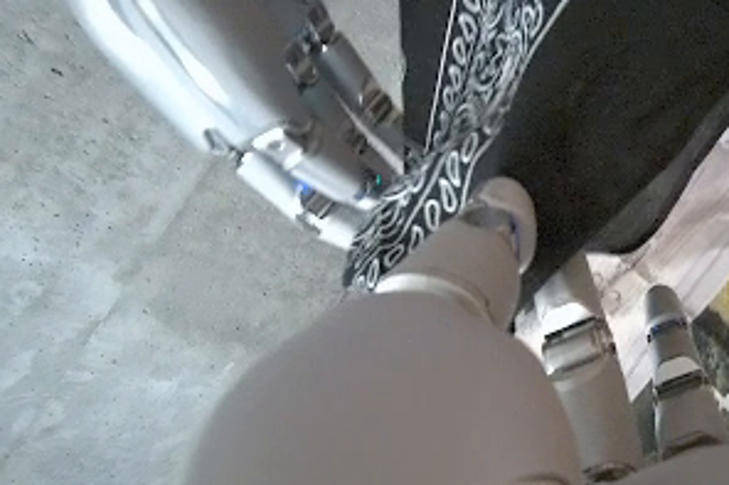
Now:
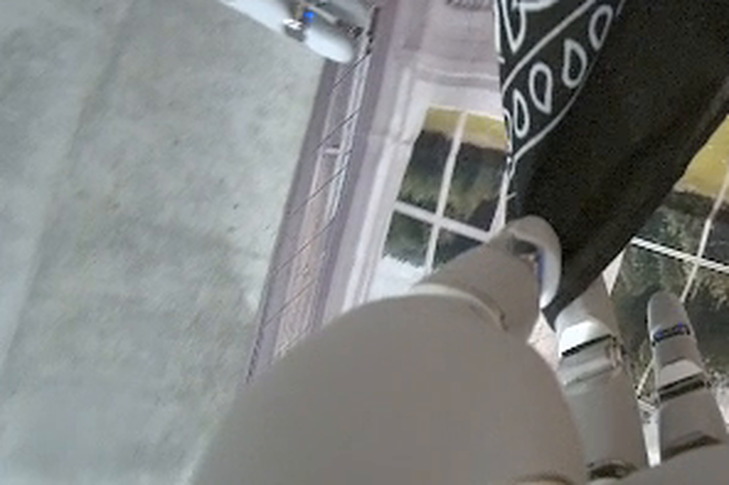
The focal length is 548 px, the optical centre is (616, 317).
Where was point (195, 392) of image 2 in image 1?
[296, 297]
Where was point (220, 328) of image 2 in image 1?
[329, 252]
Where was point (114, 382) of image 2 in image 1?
[237, 270]
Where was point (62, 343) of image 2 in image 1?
[209, 228]
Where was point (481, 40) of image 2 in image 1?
hidden
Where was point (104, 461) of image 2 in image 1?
[212, 328]
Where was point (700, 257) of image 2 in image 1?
[727, 400]
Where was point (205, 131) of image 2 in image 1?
hidden
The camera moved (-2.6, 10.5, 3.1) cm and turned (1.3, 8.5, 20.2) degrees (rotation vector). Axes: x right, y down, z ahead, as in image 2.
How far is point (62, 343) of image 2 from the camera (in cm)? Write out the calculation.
Match in image 1: (209, 228)
Lens distortion: small, but non-square pixels can throw off triangulation
Depth: about 70.7 cm
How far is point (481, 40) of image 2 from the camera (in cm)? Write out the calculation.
Match in image 1: hidden, so can't triangulate
Depth: about 66.6 cm
